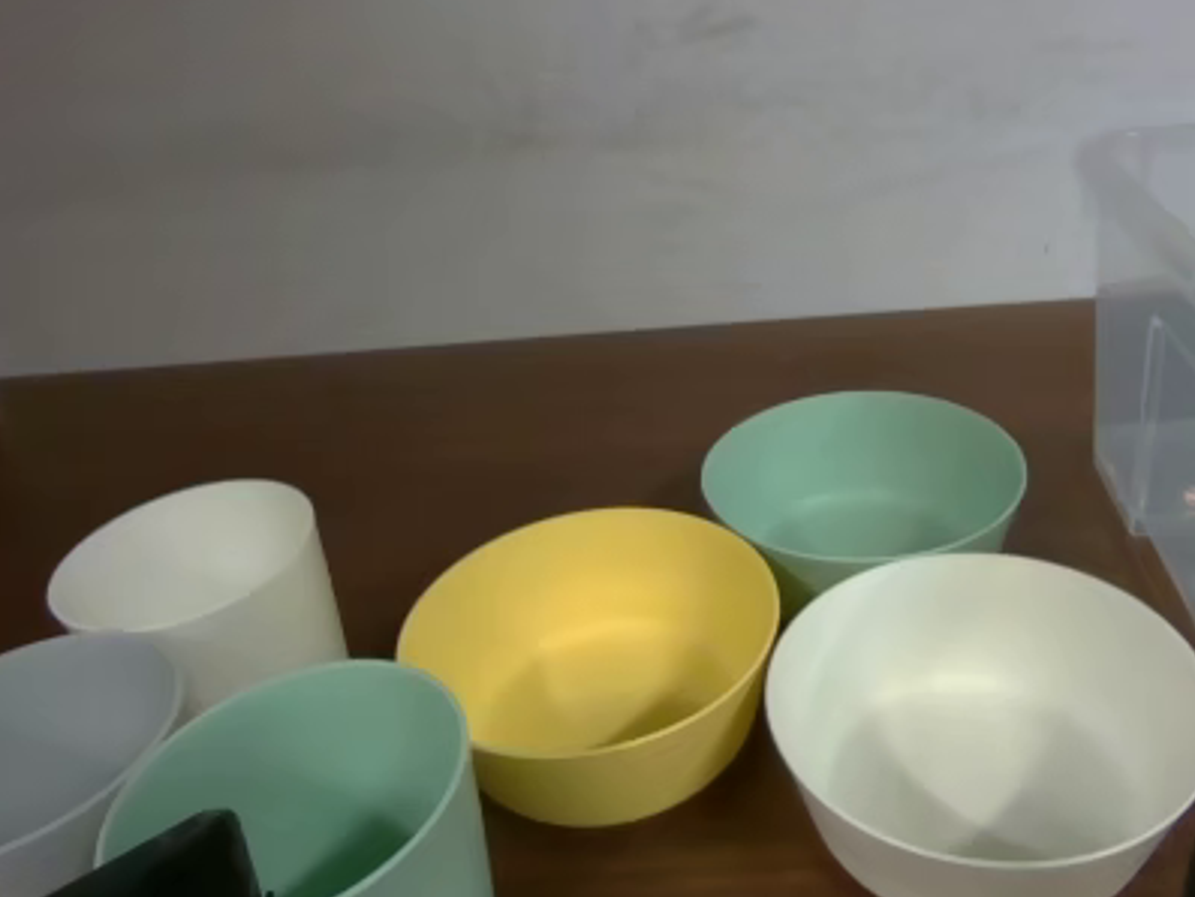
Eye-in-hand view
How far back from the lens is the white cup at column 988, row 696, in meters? The depth is 0.319 m.
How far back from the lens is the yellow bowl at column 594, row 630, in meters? The depth is 0.363 m.
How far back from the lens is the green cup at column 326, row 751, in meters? The depth is 0.250 m.
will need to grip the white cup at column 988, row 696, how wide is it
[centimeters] Maybe 11.7 cm.
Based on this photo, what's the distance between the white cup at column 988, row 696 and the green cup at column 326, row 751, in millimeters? Around 200 mm.
